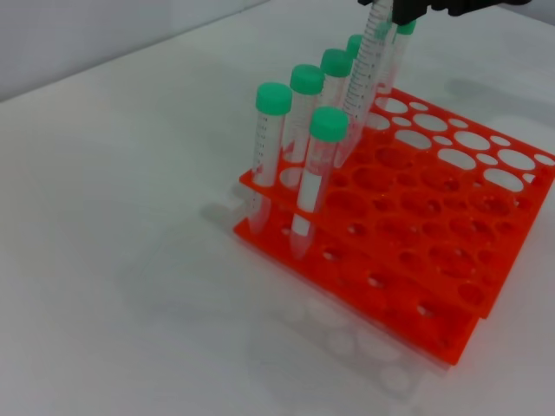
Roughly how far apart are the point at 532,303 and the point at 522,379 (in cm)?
6.8

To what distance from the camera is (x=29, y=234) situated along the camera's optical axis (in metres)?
0.352

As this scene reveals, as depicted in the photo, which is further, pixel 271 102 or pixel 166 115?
pixel 166 115

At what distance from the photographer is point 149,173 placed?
1.362ft

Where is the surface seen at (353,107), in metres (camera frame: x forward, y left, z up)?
(0.359, -0.055, 0.070)

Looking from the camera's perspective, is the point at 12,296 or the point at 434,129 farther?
the point at 434,129

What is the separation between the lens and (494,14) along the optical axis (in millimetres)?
826

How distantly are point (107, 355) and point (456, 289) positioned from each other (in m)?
0.195

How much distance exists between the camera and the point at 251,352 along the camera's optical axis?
0.308 m

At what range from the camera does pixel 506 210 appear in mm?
374

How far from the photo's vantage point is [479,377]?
0.319 meters

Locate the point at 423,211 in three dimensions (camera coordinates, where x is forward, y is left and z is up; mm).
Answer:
(352, -101, -1)

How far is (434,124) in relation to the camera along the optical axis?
46.3 centimetres

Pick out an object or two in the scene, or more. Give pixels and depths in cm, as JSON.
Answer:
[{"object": "test tube", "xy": [366, 69], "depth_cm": 34.0}, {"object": "rack", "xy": [434, 286], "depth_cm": 29.1}]

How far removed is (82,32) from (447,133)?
343 mm

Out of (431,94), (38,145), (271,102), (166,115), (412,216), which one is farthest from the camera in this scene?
(431,94)

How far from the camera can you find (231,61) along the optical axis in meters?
0.578

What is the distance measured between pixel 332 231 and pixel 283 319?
2.52 inches
